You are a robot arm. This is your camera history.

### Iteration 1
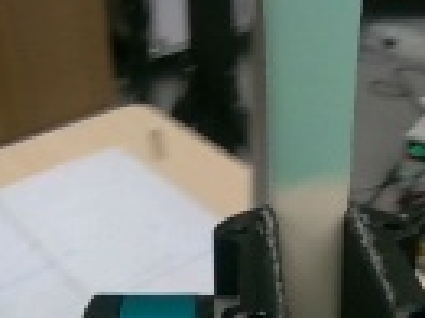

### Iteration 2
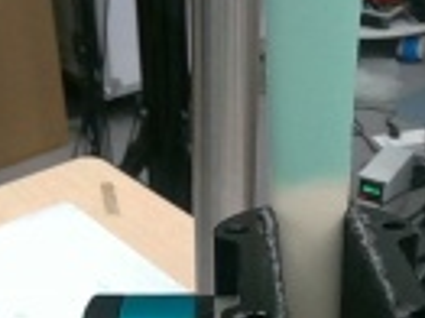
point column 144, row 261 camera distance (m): 0.59
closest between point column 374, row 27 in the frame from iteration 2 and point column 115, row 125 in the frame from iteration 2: point column 115, row 125 in the frame from iteration 2
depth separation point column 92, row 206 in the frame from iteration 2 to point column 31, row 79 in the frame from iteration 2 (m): 1.40
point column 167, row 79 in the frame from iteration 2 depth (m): 1.45
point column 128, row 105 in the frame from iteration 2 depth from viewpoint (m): 2.33
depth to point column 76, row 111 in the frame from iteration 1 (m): 2.20
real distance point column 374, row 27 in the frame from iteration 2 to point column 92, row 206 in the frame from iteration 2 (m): 2.28
